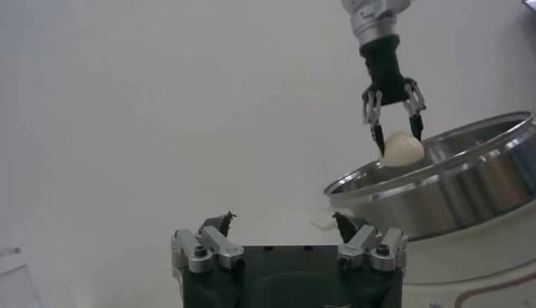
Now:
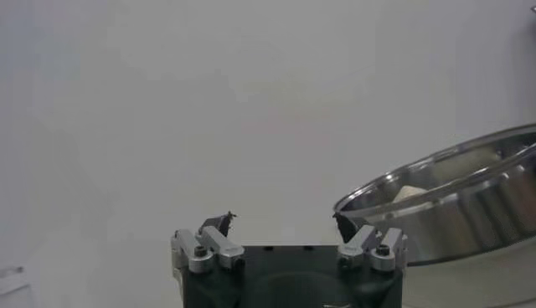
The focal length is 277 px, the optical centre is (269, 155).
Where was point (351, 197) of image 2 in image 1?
[341, 182]
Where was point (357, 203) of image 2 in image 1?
[346, 187]
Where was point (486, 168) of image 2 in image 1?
[465, 151]
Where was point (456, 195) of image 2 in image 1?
[437, 177]
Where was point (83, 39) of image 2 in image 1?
[75, 22]
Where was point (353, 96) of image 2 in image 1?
[345, 85]
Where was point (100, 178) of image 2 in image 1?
[95, 162]
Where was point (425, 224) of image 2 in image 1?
[408, 204]
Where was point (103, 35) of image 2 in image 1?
[96, 18]
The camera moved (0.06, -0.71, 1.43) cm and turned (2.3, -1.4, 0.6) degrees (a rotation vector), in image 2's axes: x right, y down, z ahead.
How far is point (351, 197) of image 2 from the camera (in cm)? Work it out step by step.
Match in image 1: (341, 182)
Lens distortion: small
With the camera's turn undone = (341, 182) rotated by (-2.3, 1.4, -0.6) degrees = (349, 193)
Parallax in y = 193 - 197 = -4 px, too small to triangulate
Depth ≈ 48.5 cm
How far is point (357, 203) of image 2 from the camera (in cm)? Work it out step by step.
Match in image 1: (346, 187)
Lens distortion: small
With the camera's turn undone = (346, 187) rotated by (-2.3, 1.4, -0.6) degrees = (354, 198)
Parallax in y = 198 - 203 = -5 px, too small to triangulate
Depth ≈ 47.7 cm
